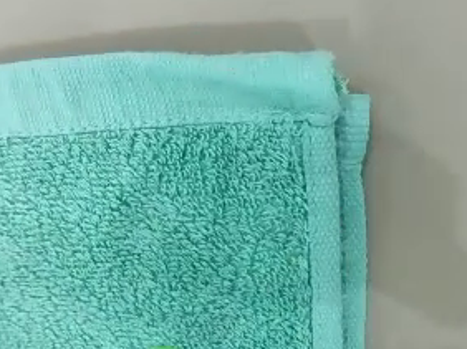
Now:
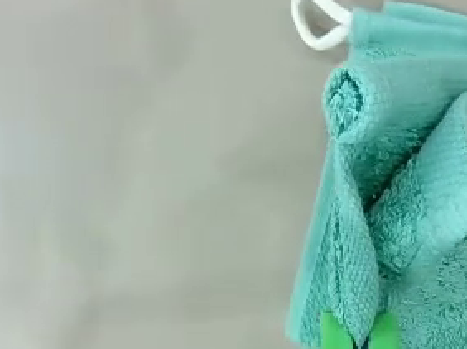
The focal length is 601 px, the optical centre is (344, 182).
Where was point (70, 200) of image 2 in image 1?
out of view
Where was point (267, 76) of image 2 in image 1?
out of view
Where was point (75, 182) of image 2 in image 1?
out of view
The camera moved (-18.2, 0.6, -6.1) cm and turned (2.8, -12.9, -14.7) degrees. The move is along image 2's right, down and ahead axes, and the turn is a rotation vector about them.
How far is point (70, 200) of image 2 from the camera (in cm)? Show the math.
Same point in image 1: out of view, so can't triangulate
Depth ≈ 32.6 cm
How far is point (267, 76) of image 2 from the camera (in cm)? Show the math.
Same point in image 1: out of view, so can't triangulate
Depth ≈ 27.2 cm
